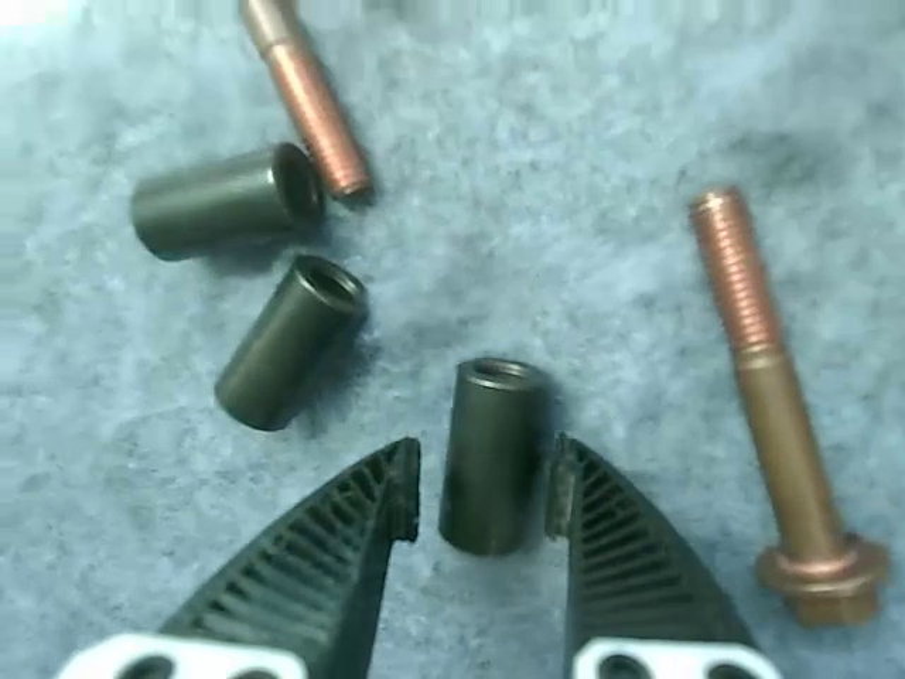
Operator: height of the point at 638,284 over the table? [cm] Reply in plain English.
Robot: Relative to the table, the height of the point at 638,284 is 0.0 cm.
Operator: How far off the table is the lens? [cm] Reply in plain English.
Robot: The lens's height over the table is 11.9 cm.
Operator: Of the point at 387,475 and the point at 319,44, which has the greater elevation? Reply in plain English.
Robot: The one that's higher is the point at 387,475.
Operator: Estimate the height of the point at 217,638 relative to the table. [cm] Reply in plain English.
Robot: Relative to the table, the height of the point at 217,638 is 6.3 cm.
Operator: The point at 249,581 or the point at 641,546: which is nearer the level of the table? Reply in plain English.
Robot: Of the point at 249,581 and the point at 641,546, the point at 641,546 is lower.
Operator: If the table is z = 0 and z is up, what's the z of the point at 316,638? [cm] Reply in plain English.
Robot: Measured up from the table, the point at 316,638 is at 5.9 cm.
